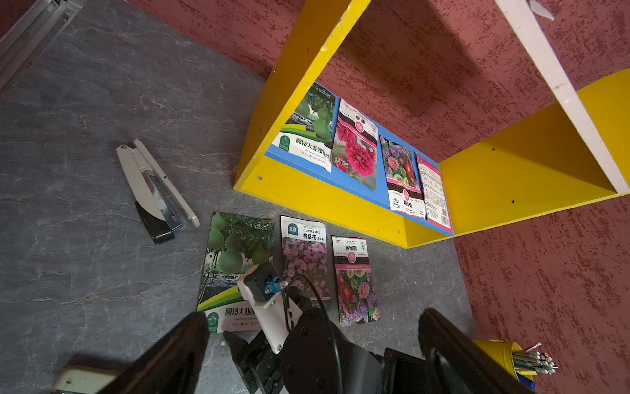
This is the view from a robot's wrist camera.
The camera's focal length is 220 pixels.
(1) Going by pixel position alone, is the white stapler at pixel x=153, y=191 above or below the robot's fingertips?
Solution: Above
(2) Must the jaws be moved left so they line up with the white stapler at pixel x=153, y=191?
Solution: Yes
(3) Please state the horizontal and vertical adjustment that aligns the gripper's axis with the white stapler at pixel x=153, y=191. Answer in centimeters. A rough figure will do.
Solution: 23 centimeters left, 5 centimeters down
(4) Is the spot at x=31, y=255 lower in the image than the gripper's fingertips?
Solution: No
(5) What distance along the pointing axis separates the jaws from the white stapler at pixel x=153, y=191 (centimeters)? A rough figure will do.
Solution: 23 centimeters
